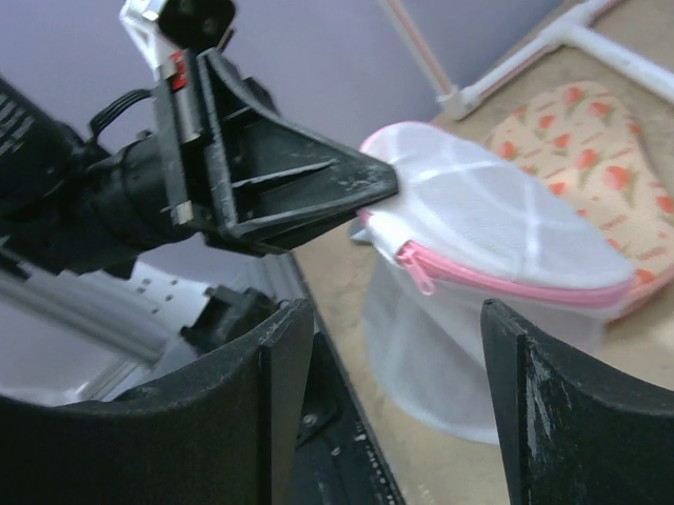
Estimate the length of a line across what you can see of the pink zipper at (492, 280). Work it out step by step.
Actual size: about 10.3 cm
Endpoints: (399, 264), (618, 302)
Size in the image = sqrt((618 - 399)^2 + (302 - 264)^2) = 222 px
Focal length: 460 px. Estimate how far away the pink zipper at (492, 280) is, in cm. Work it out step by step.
Distance from the camera = focal length * actual size / size in the image = 460 * 10.3 / 222 = 21.3 cm
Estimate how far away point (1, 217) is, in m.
0.241
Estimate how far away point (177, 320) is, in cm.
45.6
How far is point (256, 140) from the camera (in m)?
0.232
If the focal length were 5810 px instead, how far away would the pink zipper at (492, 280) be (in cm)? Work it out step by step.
Distance from the camera = focal length * actual size / size in the image = 5810 * 10.3 / 222 = 269.6 cm
